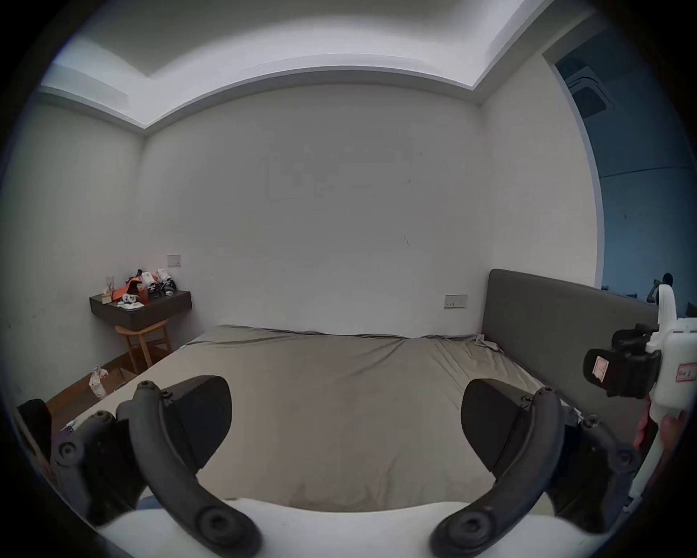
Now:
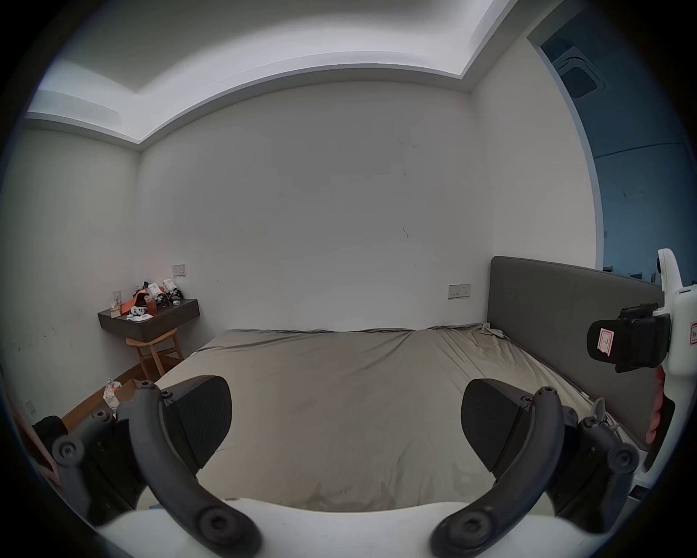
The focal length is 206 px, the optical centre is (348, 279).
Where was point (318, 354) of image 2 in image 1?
[310, 356]
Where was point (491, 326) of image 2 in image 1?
[486, 338]
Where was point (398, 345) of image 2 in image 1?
[391, 352]
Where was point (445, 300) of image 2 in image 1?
[440, 310]
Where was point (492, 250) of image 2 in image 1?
[490, 263]
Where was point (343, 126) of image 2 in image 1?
[351, 128]
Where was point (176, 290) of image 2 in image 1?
[170, 280]
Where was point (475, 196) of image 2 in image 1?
[477, 207]
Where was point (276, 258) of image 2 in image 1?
[274, 255]
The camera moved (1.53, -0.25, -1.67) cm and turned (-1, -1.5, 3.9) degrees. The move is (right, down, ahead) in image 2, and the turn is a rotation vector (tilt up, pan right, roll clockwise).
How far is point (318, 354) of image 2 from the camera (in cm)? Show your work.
Match in image 1: (310, 356)
Lens distortion: small
Without the rotation = (310, 356) rotated by (1, 1.5, -3.9) degrees = (321, 354)
Parallax in x = 321 − 318 = 3 px, too small to triangulate
Estimated depth ≈ 109.4 cm
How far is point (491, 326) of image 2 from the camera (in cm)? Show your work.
Match in image 1: (486, 338)
Lens distortion: too large to triangulate
Estimated depth ≈ 123.3 cm
